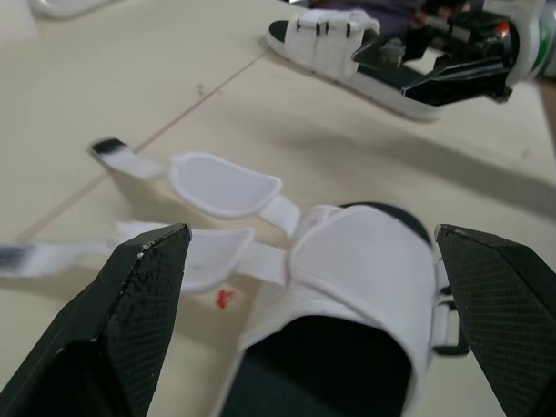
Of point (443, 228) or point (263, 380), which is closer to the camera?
point (443, 228)

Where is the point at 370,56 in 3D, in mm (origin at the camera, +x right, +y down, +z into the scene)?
(79, -128, 301)

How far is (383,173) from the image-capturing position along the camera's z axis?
0.335 metres

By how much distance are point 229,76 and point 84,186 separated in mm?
224

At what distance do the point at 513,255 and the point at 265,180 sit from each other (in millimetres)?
158

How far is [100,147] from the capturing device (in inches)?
11.09

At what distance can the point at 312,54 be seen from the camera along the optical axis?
432 mm

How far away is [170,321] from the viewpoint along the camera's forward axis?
0.084 meters

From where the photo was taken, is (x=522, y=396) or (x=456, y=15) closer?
(x=522, y=396)

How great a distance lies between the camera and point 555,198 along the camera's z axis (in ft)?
1.225

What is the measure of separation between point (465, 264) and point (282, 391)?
107 mm

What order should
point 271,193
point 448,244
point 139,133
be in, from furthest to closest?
1. point 139,133
2. point 271,193
3. point 448,244

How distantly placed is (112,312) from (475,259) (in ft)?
0.252

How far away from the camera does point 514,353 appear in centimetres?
6.7

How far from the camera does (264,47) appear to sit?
48.4 cm

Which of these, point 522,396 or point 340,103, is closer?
point 522,396

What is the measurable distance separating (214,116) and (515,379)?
322 mm

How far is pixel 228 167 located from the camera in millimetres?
225

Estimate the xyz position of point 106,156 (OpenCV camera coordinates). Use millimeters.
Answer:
(-133, -40, 276)

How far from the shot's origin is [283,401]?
0.155m

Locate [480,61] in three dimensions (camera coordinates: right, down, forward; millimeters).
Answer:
(149, -109, 261)

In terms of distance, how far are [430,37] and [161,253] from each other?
0.304 meters

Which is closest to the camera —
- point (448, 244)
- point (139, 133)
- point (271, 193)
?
point (448, 244)
